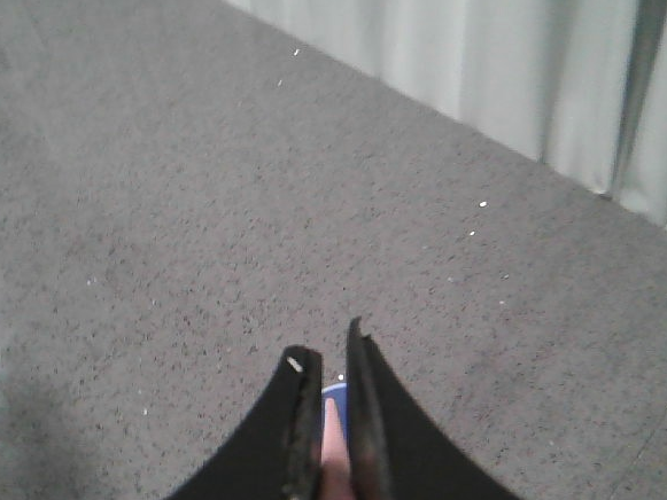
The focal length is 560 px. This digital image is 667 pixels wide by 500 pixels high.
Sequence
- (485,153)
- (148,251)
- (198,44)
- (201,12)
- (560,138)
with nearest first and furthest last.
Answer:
(148,251), (560,138), (485,153), (198,44), (201,12)

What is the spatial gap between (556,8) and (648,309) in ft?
0.98

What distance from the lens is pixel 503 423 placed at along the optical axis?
1.563 feet

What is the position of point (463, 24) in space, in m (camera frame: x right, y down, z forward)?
(0.145, -0.253, 0.634)

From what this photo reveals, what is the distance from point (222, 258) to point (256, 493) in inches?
20.88

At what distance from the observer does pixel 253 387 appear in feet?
1.63

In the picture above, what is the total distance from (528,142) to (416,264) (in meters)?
0.22

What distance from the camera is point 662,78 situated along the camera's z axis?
0.51 meters

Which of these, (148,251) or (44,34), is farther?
(44,34)

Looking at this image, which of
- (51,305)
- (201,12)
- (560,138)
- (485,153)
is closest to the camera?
(51,305)

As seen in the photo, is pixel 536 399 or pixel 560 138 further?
pixel 560 138

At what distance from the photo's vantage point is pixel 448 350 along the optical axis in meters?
0.52

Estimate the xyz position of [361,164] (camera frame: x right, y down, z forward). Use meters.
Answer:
(0.033, -0.103, 0.678)

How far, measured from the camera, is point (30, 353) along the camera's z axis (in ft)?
1.69

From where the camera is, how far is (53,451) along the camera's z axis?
462 millimetres

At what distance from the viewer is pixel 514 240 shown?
23.68 inches

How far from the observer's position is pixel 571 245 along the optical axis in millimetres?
597

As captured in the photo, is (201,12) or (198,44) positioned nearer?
(198,44)

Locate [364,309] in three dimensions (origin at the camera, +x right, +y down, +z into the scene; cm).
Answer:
(3.0, 5.7, 54.7)

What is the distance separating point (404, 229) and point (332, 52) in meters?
0.35

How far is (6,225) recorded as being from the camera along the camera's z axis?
2.021 ft

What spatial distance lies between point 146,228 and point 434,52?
0.40m

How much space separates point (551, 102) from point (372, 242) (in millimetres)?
248
